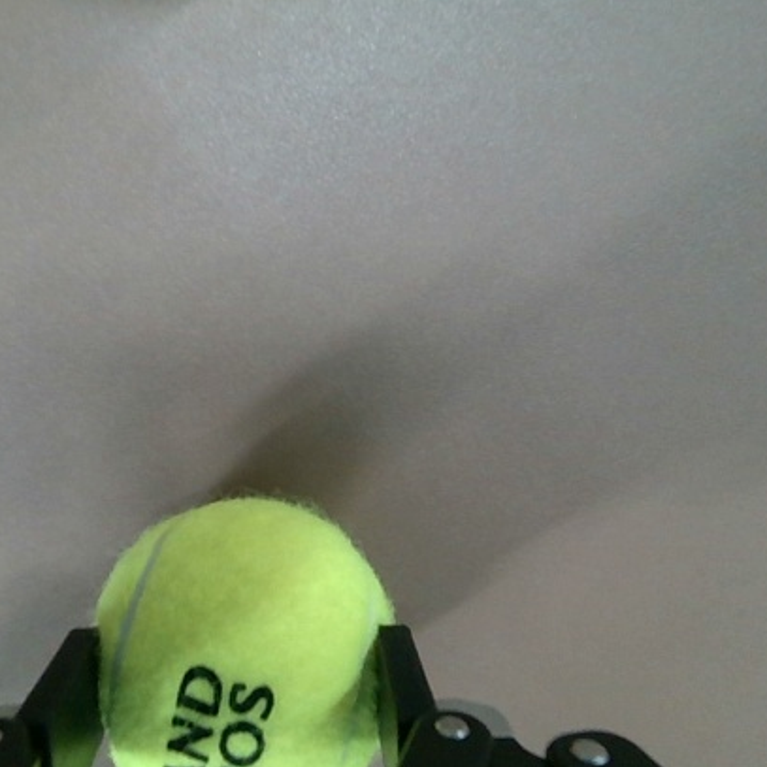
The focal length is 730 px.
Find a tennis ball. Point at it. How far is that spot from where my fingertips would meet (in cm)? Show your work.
Where the fingertips would meet: pixel (238, 658), depth ≈ 16.4 cm
Tennis ball: pixel (242, 611), depth ≈ 13.4 cm
Ahead = object depth − fingertip depth = 13.4 − 16.4 = -3.0 cm
Right of the fingertips ≈ 0.3 cm
Down from the fingertips ≈ -2.0 cm
Straight-line distance = √(ahead² + right² + down²) = √((-3.0)² + 0.3² + (-2.0)²) = 3.6 cm
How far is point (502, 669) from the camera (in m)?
0.205
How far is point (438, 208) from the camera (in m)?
0.175
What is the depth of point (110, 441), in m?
0.187
